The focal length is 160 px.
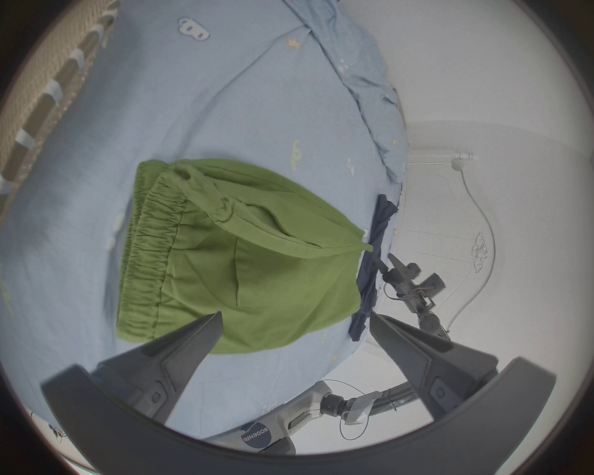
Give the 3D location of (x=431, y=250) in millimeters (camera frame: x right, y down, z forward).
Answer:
(797, 74, 774)

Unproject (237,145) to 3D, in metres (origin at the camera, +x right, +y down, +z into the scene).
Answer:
(-0.069, -0.107, 0.165)

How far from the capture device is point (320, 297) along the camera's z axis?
304 mm

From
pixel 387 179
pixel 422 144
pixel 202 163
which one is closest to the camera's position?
pixel 202 163

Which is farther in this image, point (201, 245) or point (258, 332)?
point (258, 332)

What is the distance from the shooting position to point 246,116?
163 mm

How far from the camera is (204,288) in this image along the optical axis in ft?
0.447

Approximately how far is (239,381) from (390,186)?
3.082 ft

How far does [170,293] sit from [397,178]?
2.950 feet

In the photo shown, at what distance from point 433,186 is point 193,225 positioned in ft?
4.237

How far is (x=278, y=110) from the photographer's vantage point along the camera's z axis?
0.196m

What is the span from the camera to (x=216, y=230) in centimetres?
14.8

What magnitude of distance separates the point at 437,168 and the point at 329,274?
1.221 meters

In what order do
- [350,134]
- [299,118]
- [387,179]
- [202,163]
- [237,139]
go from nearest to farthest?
1. [202,163]
2. [237,139]
3. [299,118]
4. [350,134]
5. [387,179]

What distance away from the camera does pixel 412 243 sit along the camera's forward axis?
85.9 centimetres

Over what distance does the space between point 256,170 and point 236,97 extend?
0.100 m

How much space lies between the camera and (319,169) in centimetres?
28.4

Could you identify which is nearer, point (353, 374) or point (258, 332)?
point (258, 332)

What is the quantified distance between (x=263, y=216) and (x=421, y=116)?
6.096ft

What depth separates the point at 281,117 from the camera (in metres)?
0.202

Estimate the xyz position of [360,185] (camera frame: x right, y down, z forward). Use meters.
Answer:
(0.186, -0.153, 0.437)

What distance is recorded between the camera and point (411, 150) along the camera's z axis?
1018mm

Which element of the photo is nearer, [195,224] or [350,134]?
[195,224]
